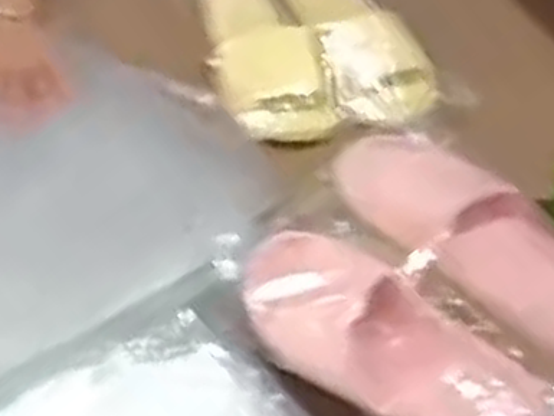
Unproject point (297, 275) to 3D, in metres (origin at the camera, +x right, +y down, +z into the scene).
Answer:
(0.016, 0.053, 0.834)

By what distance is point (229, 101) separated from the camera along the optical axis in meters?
1.01

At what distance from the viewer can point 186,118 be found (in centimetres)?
100.9

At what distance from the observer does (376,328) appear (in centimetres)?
80.2

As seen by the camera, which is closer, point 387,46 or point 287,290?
point 287,290

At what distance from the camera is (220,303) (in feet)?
2.86

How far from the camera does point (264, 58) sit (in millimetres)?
1032

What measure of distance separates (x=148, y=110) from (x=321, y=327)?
313mm

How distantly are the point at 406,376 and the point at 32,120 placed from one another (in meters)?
0.47

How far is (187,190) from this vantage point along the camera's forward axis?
3.339 feet

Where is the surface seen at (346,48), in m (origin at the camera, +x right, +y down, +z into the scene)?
(0.067, -0.156, 1.044)

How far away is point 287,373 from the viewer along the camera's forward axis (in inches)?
33.37

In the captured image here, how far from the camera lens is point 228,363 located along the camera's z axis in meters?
0.81

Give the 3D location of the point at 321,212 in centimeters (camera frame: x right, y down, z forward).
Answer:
(3.8, 0.4, 91.2)

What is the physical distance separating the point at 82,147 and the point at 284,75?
0.21 m

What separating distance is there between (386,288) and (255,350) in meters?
0.12

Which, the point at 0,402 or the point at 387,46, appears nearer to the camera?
the point at 0,402

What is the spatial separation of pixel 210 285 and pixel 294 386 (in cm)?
11.0

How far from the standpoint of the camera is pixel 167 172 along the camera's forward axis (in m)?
1.02

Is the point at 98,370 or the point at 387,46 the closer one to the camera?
the point at 98,370

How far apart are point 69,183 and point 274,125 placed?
213mm
